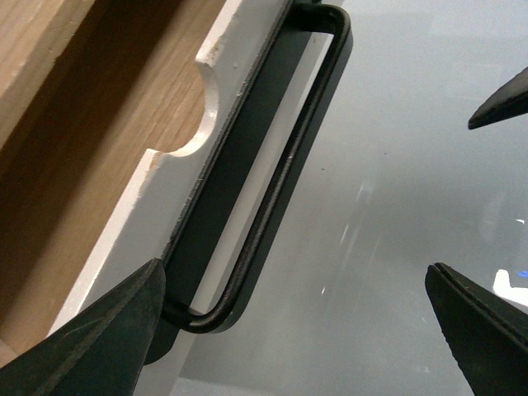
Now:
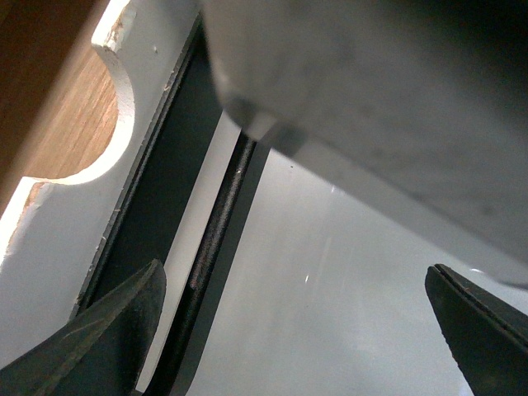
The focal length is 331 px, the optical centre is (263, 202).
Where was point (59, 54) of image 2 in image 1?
[135, 64]
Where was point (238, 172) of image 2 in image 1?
[290, 157]
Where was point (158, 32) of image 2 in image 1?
[238, 54]
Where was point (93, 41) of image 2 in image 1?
[197, 58]
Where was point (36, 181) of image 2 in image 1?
[157, 152]
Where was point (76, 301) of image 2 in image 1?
[168, 241]
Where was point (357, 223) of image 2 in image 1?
[376, 223]
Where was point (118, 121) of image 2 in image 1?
[204, 116]
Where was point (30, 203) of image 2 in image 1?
[153, 165]
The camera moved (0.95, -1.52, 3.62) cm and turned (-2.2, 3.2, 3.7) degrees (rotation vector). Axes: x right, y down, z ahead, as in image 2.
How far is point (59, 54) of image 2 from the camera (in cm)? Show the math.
Match in image 1: (135, 64)
Lens distortion: small
With the camera's turn undone = (135, 64) rotated by (2.2, -3.2, -3.7) degrees = (101, 55)
Parallax in x = 101 - 59 = 42 px
Pixels from centre = 101 - 263 = -162 px
Depth = (focal length * move right - pixels from centre * move ahead) / parallax = (331 * 0.95 - (-162) * 3.62) / 42 = (314.45 - (-586.44)) / 42 = 900.89 / 42 = 21.4 cm
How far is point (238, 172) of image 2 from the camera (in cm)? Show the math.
Match in image 1: (290, 157)
Lens distortion: small
With the camera's turn undone = (290, 157) rotated by (2.2, -3.2, -3.7) degrees = (268, 143)
Parallax in x = 268 - 238 = 30 px
Pixels from centre = 268 - 263 = 5 px
Depth = (focal length * move right - pixels from centre * move ahead) / parallax = (331 * 0.95 - 5 * 3.62) / 30 = (314.45 - 18.1) / 30 = 296.35 / 30 = 9.9 cm
